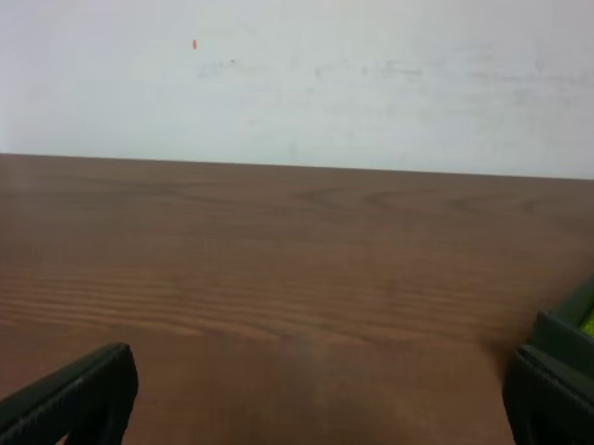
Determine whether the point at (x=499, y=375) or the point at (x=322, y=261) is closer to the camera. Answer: point at (x=499, y=375)
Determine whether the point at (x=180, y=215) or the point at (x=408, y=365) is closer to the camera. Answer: point at (x=408, y=365)
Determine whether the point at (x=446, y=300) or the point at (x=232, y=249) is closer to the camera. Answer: point at (x=446, y=300)
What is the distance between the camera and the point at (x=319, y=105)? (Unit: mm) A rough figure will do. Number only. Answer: 564
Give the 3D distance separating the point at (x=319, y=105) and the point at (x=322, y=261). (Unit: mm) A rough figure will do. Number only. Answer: 258
